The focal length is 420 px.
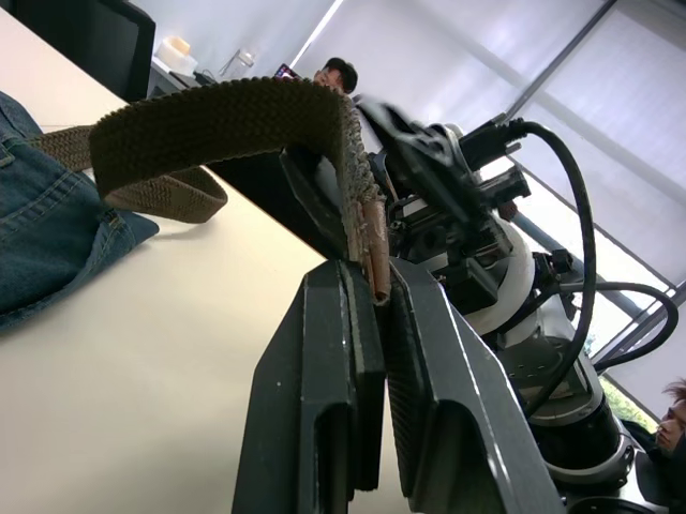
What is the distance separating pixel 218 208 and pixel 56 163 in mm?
144

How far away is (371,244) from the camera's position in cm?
8.1

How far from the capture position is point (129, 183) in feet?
0.39

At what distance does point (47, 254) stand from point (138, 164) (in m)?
0.15

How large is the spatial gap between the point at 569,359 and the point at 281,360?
222mm

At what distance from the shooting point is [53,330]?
0.20 meters

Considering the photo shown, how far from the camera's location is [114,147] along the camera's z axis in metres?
0.11

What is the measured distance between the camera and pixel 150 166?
0.12 meters

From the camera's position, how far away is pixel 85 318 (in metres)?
0.22

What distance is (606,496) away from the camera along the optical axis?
10.40 inches

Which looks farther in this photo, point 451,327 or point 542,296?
point 542,296

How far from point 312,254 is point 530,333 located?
13.35 inches

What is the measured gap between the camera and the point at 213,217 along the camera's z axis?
426 millimetres

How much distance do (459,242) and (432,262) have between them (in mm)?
14

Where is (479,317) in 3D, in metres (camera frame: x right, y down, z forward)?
(0.070, 0.030, 0.206)

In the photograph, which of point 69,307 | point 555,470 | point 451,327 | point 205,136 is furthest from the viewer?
point 555,470

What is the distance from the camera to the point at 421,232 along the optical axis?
0.18 metres

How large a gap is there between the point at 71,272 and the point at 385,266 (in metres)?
0.21

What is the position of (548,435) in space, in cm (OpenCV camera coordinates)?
(14.1, 12.0, 27.6)

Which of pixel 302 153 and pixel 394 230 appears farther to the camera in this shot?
pixel 394 230

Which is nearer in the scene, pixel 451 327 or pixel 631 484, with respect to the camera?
pixel 451 327

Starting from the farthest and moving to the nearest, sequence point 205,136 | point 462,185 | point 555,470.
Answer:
1. point 555,470
2. point 462,185
3. point 205,136

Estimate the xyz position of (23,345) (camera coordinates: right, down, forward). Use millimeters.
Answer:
(-138, 40, 184)
